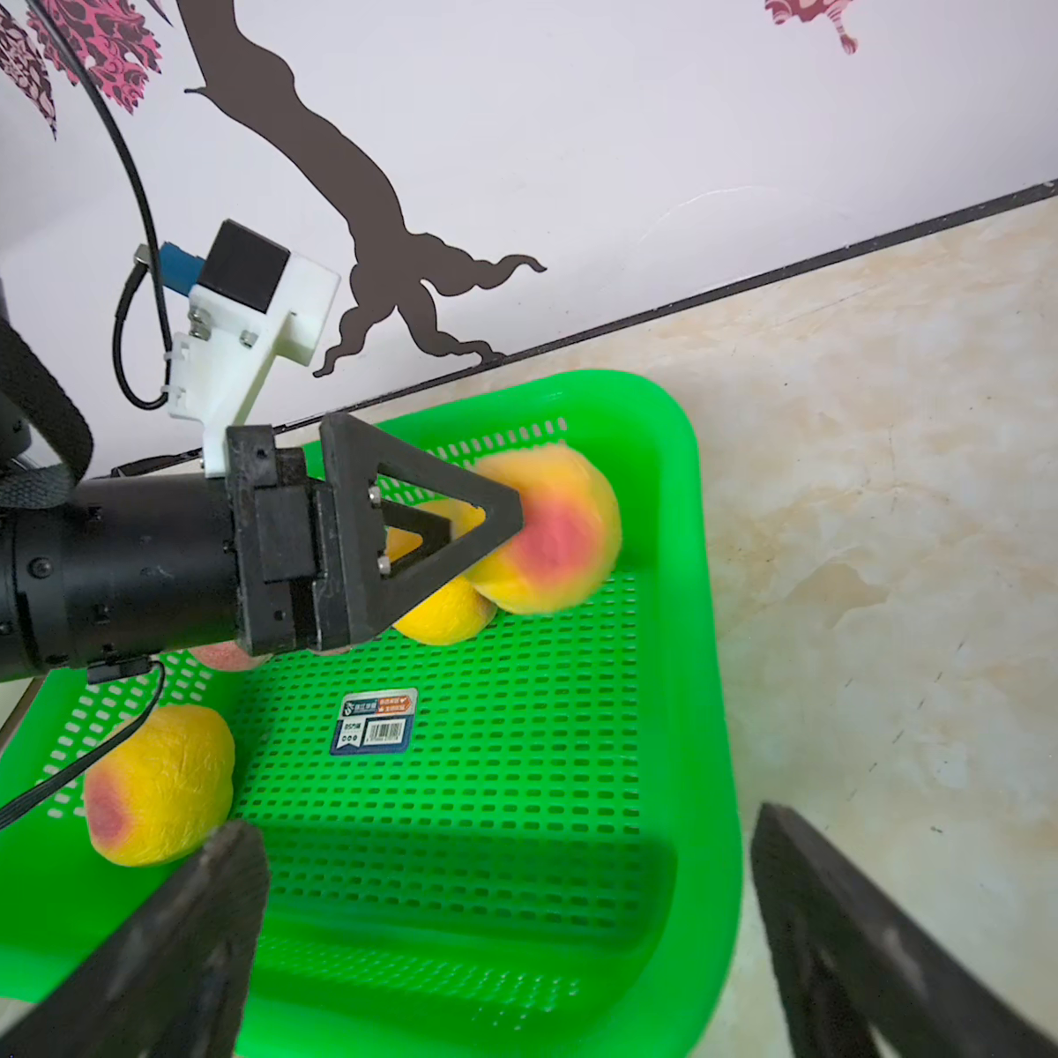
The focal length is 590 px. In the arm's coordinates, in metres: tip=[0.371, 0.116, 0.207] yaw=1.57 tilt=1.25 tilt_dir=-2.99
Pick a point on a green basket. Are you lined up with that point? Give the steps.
Green basket: pixel (505, 897)
Going straight down, the gripper lands at: (661, 960)
Error right in the picture ≈ -0.088 m
Error up in the picture ≈ 0.039 m
Picture right, in the arm's axes = (cos(yaw), sin(yaw)) = (cos(1.57), sin(1.57)) = (0.001, 1.000)
Picture up, in the arm's axes = (-sin(yaw), cos(yaw)) = (-1.000, 0.001)
Move = error right · picture right + error up · picture up = -0.088 · (0.001, 1.000) + 0.039 · (-1.000, 0.001) = (-0.039, -0.088) m
Goal = tip + move = (0.371, 0.116) + (-0.039, -0.088) = (0.332, 0.028) m
Length of the move = √((-0.039)² + (-0.088)²) = 0.096 m
Lined up (within 0.02 m)? 0.096 ≥ 0.02, so no
